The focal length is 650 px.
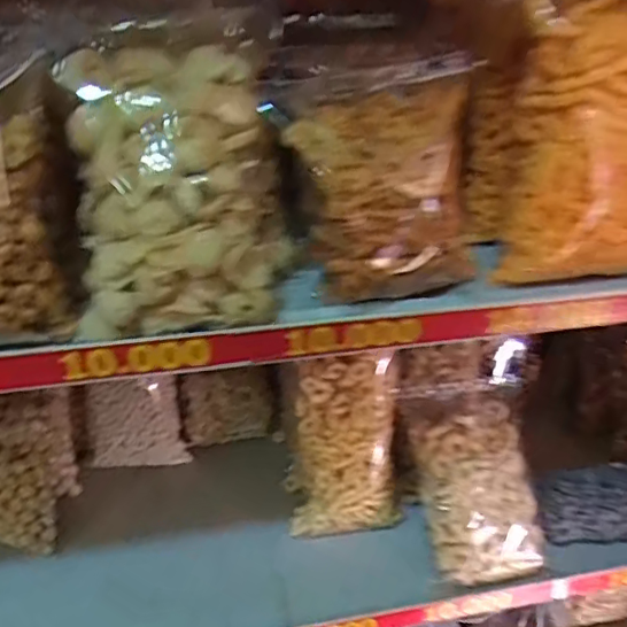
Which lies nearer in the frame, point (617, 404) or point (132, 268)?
point (132, 268)

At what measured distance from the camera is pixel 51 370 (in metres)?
0.404

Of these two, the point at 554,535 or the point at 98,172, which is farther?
the point at 554,535

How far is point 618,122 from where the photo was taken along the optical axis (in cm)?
41.6

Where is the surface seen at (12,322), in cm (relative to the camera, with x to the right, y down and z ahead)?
(-18.7, 0.5, 40.5)

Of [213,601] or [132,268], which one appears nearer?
[132,268]

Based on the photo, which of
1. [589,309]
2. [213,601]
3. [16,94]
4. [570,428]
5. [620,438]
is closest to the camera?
[16,94]

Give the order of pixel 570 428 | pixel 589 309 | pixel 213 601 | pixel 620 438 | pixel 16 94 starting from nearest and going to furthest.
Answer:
pixel 16 94 → pixel 589 309 → pixel 213 601 → pixel 620 438 → pixel 570 428

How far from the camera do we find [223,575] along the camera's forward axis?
67.6 cm

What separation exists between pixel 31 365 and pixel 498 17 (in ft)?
1.218

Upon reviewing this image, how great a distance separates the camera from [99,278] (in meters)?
0.399

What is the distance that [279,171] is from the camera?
0.480 metres

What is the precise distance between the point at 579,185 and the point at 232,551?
507mm

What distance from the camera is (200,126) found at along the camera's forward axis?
389mm

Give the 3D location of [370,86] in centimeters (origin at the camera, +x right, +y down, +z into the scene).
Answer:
(3.5, -14.0, 40.3)

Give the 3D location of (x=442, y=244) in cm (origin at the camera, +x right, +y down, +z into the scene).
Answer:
(8.8, -4.7, 44.7)

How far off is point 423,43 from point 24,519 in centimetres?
60.9

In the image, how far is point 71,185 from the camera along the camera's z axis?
0.435 meters

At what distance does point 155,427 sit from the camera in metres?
0.782

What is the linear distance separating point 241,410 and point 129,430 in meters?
0.136

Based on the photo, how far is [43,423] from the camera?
687mm

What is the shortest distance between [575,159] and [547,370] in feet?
1.526

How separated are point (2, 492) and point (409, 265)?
505mm
